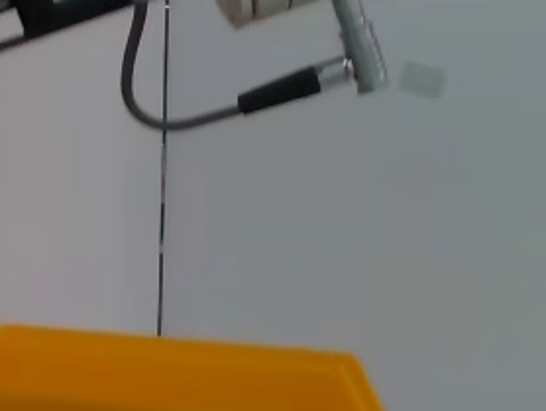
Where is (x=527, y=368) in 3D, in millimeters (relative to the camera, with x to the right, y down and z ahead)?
(172, 111, 809)

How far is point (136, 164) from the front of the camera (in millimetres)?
868

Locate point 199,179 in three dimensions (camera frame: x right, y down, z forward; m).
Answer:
(-0.055, -0.019, 0.895)

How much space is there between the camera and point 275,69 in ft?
2.849

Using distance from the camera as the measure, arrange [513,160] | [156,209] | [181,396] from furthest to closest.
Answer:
[156,209] > [513,160] > [181,396]

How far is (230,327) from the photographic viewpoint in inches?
35.05

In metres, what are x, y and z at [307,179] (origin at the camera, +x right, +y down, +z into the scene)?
(0.025, -0.019, 0.863)

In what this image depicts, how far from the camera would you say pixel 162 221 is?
2.975ft

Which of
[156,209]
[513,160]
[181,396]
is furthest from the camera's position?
[156,209]

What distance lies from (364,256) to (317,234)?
39 millimetres

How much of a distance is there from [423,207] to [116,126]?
0.726 ft

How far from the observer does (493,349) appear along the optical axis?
0.817 meters

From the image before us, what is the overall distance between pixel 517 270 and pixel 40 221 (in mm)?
319

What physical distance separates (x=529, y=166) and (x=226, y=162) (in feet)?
0.729

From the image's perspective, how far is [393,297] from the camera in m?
0.842

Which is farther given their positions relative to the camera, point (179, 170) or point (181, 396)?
point (179, 170)

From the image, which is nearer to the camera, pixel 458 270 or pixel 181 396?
pixel 181 396

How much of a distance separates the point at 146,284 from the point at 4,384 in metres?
0.320

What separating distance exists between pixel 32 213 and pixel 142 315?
16.9 cm

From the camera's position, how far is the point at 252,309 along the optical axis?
34.79 inches

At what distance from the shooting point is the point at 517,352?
81.1 centimetres

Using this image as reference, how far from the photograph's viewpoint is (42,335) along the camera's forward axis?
0.572 meters
